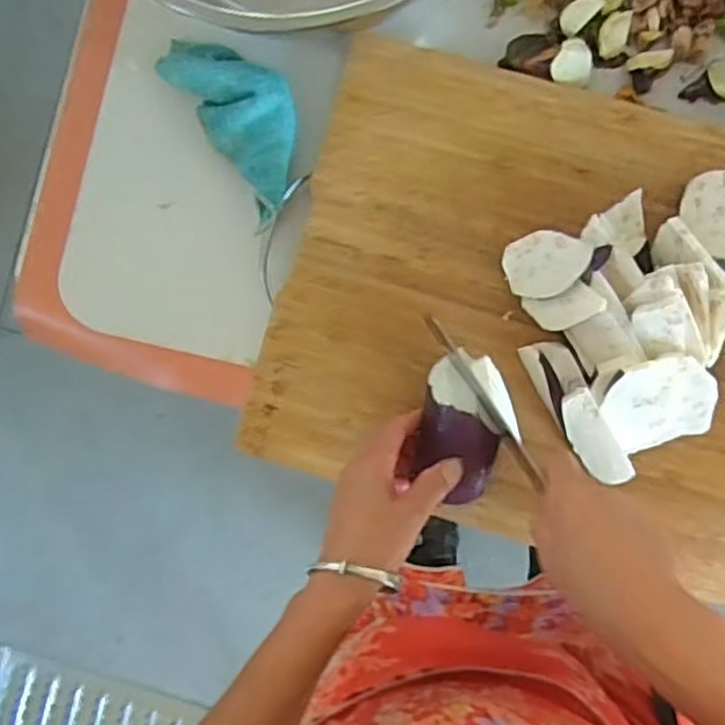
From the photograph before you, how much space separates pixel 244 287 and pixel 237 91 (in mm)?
146

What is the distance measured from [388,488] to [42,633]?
105.7 cm

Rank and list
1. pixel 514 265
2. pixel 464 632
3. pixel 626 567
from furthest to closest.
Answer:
pixel 464 632 > pixel 514 265 > pixel 626 567

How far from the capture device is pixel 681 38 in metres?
0.541

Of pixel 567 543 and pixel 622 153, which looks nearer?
pixel 567 543

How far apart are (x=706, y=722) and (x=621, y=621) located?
59mm

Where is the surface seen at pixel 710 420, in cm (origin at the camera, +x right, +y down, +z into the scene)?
(24.4, 4.0, 51.7)

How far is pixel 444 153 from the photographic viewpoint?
54.0 centimetres

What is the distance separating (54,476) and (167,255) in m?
0.871

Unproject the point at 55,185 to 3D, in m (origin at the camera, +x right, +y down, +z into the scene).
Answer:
(-0.243, -0.140, 0.584)

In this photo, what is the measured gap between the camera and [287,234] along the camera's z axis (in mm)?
565

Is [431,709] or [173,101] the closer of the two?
[431,709]

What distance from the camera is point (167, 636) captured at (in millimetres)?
1275

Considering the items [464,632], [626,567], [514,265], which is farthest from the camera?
[464,632]

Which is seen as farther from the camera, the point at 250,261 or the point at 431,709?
the point at 250,261

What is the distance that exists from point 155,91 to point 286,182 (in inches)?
5.01

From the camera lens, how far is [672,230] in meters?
0.504

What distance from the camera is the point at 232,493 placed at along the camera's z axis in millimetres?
1301

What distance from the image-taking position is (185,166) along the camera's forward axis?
0.575 metres

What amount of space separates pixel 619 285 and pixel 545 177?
0.326 ft

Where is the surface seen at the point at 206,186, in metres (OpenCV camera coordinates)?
(-0.122, -0.137, 0.575)

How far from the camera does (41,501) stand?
1.295 metres

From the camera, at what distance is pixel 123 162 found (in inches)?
22.77
